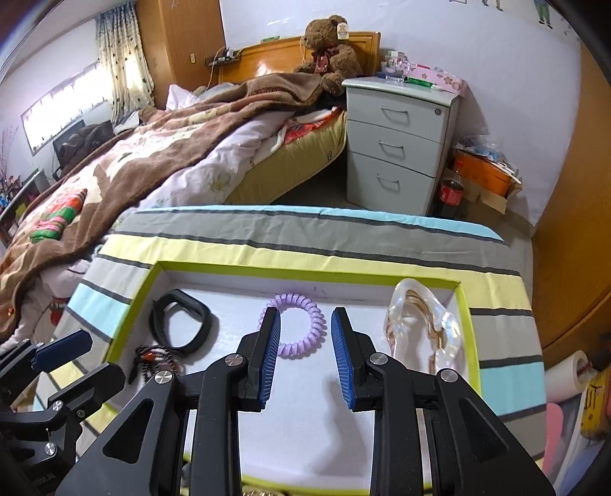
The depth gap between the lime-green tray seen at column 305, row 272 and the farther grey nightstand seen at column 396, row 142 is 55.9cm.
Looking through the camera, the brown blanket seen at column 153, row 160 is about 62.0cm away.
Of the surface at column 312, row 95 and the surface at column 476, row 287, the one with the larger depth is the surface at column 312, row 95.
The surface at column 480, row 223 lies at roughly 86.9cm from the camera.
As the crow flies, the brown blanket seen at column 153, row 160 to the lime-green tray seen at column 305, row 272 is 74.7cm.
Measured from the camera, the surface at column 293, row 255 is 23.5cm away.
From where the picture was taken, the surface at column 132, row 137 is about 108.0cm away.
